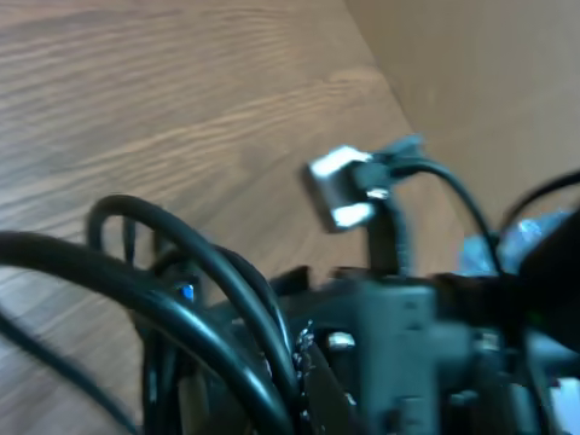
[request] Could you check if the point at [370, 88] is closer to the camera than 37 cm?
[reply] no
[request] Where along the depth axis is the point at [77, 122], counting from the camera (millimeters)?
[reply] 293 mm
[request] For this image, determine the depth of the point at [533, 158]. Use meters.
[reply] 0.753 m
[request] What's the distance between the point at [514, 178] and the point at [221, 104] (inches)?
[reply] 25.2 in
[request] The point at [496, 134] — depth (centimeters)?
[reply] 76.6 cm
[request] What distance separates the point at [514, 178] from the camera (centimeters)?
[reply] 78.4 cm
